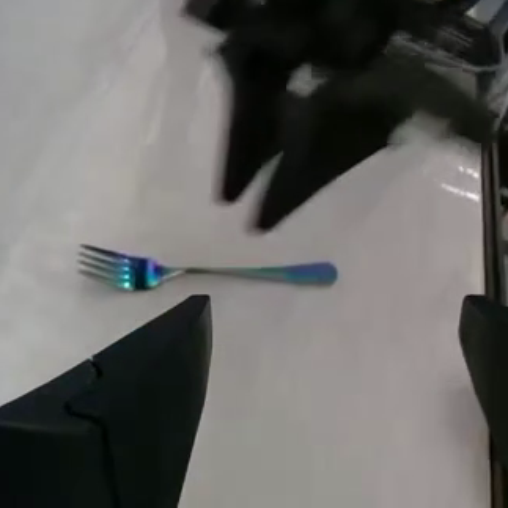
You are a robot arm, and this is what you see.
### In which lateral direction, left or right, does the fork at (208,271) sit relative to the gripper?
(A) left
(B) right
A

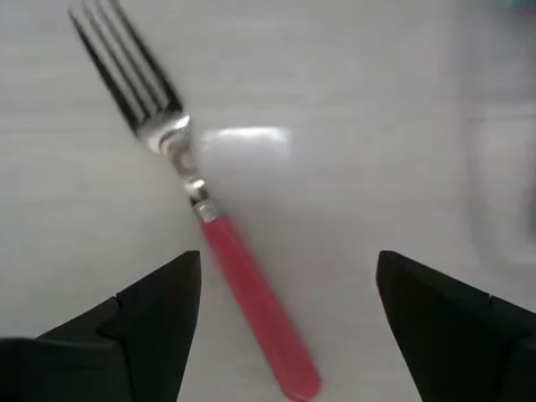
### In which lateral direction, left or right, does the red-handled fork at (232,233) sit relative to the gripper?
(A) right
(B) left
B

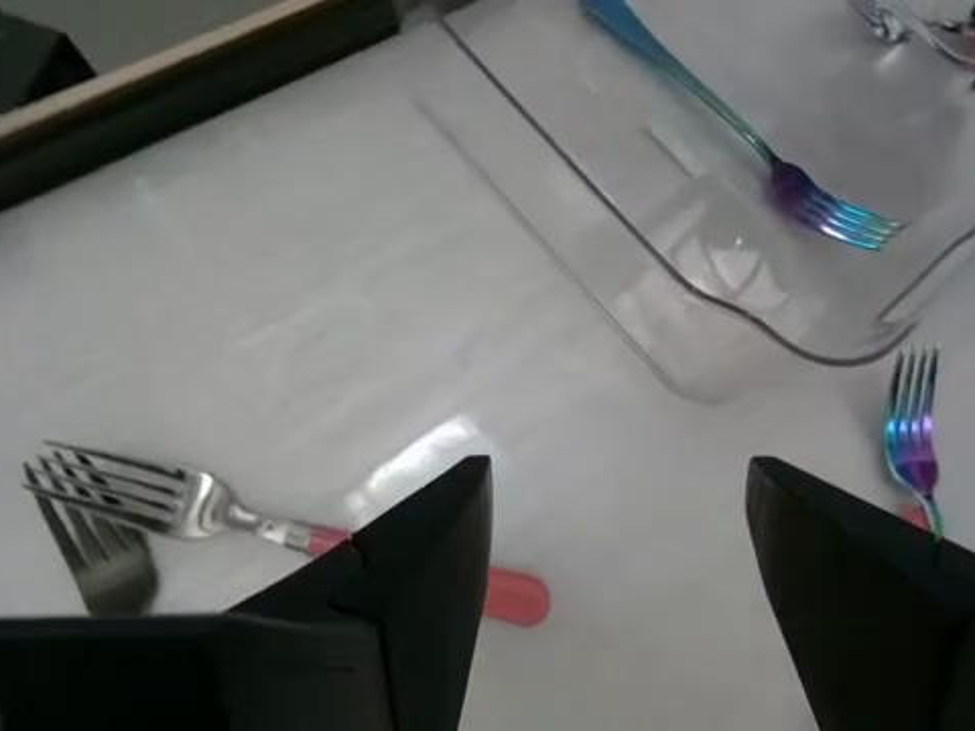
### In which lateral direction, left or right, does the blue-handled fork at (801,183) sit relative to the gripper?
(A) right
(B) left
A

